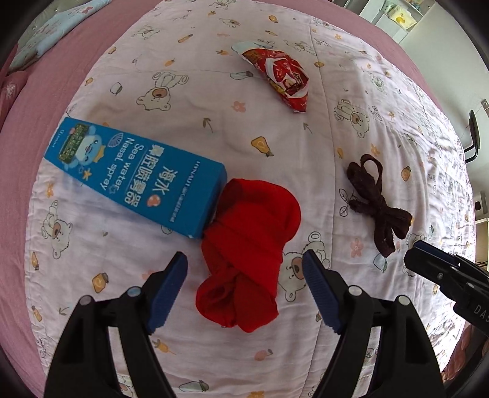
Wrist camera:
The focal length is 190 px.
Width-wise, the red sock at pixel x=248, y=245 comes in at 4.9 cm.
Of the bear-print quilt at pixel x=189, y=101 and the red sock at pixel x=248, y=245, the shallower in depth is the red sock.
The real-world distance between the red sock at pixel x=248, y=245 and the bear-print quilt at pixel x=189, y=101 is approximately 14.6 cm.
